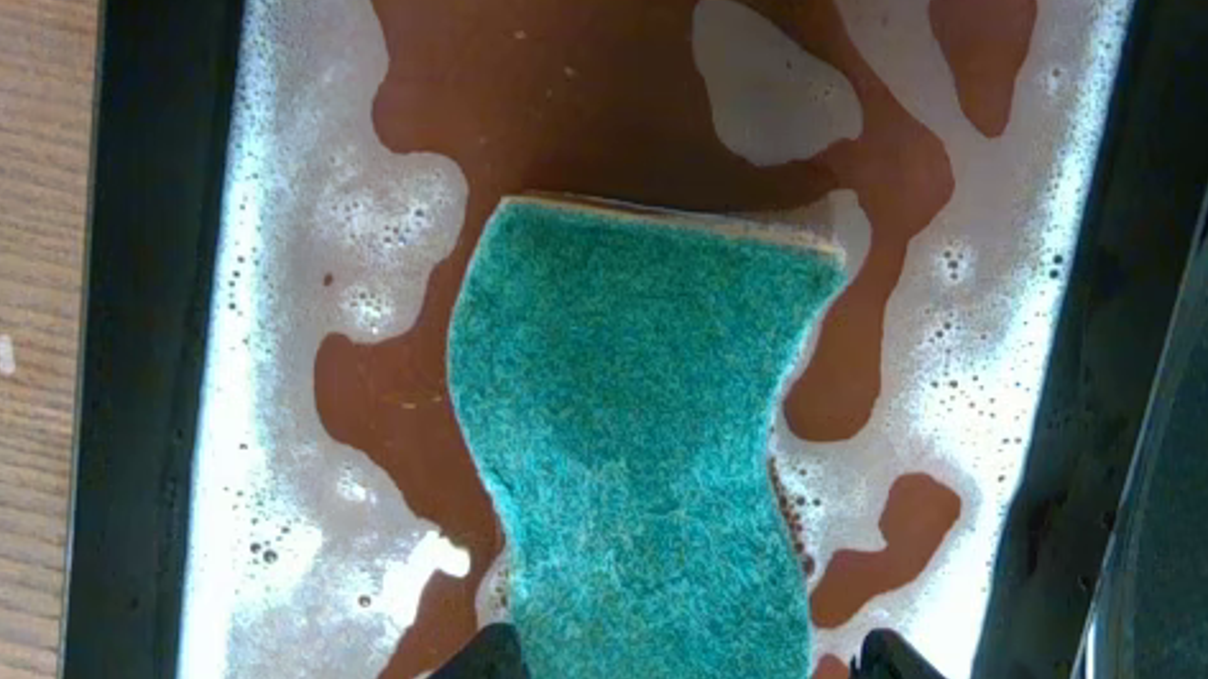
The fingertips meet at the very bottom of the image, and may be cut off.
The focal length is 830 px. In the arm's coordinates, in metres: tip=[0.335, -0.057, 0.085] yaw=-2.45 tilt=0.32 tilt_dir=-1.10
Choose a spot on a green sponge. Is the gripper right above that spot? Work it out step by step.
Green sponge: pixel (632, 481)
Going straight down, the gripper lands at: (662, 508)
Offset right in the image ≈ -0.006 m
Offset up in the image ≈ 0.006 m
Image right, in the arm's axes = (cos(yaw), sin(yaw)) = (cos(-2.45), sin(-2.45)) = (-0.770, -0.638)
Image up, in the arm's axes = (-sin(yaw), cos(yaw)) = (0.638, -0.770)
Move = offset right × image right + offset up × image up = -0.006 × (-0.770, -0.638) + 0.006 × (0.638, -0.770) = (0.008, -0.001) m
New position = tip + move = (0.335, -0.057) + (0.008, -0.001) = (0.343, -0.058) m
Length of the move = √(0.008² + (-0.001)²) = 0.008 m
Lined up (within 0.02 m)? 0.008 < 0.02, so yes
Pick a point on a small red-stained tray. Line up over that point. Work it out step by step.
Small red-stained tray: pixel (172, 302)
Going straight down, the gripper lands at: (662, 508)
Offset right in the image ≈ -0.098 m
Offset up in the image ≈ 0.038 m
Image right, in the arm's axes = (cos(yaw), sin(yaw)) = (cos(-2.45), sin(-2.45)) = (-0.770, -0.638)
Image up, in the arm's axes = (-sin(yaw), cos(yaw)) = (0.638, -0.770)
Move = offset right × image right + offset up × image up = -0.098 × (-0.770, -0.638) + 0.038 × (0.638, -0.770) = (0.100, 0.033) m
New position = tip + move = (0.335, -0.057) + (0.100, 0.033) = (0.435, -0.024) m
Length of the move = √(0.100² + 0.033²) = 0.105 m
Lined up already (within 0.02 m)? 0.105 ≥ 0.02, so no
